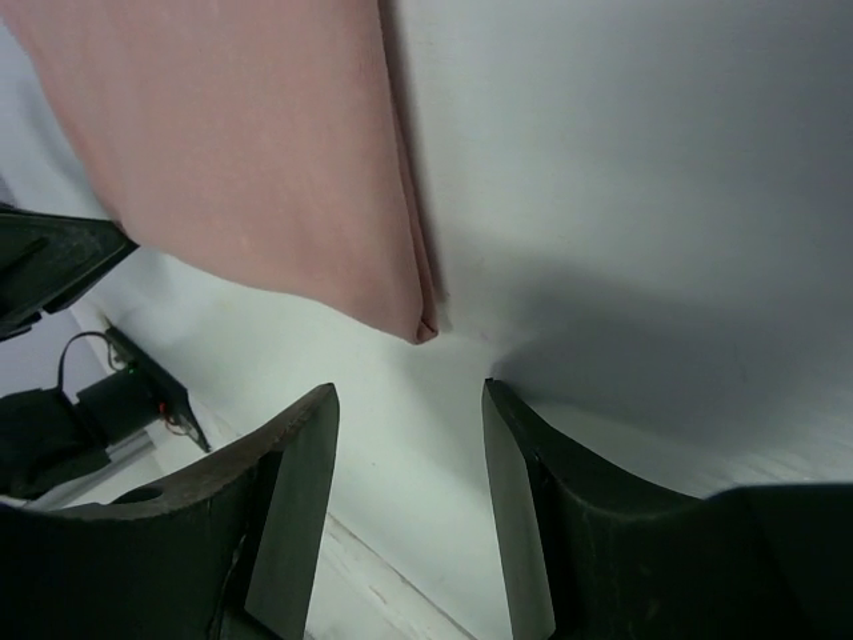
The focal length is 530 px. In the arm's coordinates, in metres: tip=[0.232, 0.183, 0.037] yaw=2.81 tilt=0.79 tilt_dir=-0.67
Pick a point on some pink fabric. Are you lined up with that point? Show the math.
Pink fabric: pixel (232, 130)
Where the gripper would land if it went straight down: (444, 367)
Offset right in the image ≈ -0.082 m
Offset up in the image ≈ 0.055 m
Image right, in the arm's axes = (cos(yaw), sin(yaw)) = (cos(2.81), sin(2.81)) = (-0.946, 0.326)
Image up, in the arm's axes = (-sin(yaw), cos(yaw)) = (-0.326, -0.946)
Move = offset right × image right + offset up × image up = -0.082 × (-0.946, 0.326) + 0.055 × (-0.326, -0.946) = (0.060, -0.079) m
Target = tip + move = (0.232, 0.183) + (0.060, -0.079) = (0.292, 0.104) m
Distance to move = √(0.060² + (-0.079)²) = 0.099 m
Lined up (within 0.02 m)? 0.099 ≥ 0.02, so no
